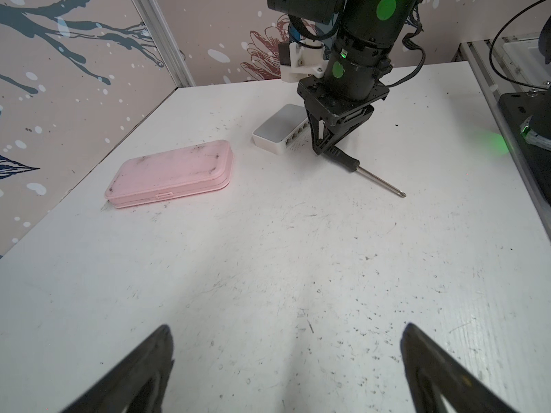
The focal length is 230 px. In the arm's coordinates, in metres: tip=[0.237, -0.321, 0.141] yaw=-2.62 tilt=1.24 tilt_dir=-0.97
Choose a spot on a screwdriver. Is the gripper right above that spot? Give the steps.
Screwdriver: pixel (367, 173)
Spot straight below the gripper: (318, 385)
Offset right in the picture ≈ 0.092 m
Offset up in the picture ≈ 0.212 m
Picture right, in the arm's axes = (cos(yaw), sin(yaw)) = (cos(-2.62), sin(-2.62)) = (-0.867, -0.498)
Picture up, in the arm's axes = (-sin(yaw), cos(yaw)) = (0.498, -0.867)
Move = offset right · picture right + offset up · picture up = 0.092 · (-0.867, -0.498) + 0.212 · (0.498, -0.867) = (0.026, -0.230) m
Target = tip + move = (0.237, -0.321) + (0.026, -0.230) = (0.263, -0.551) m
Distance to move = √(0.026² + (-0.230)²) = 0.231 m
Lined up (within 0.02 m)? 0.231 ≥ 0.02, so no
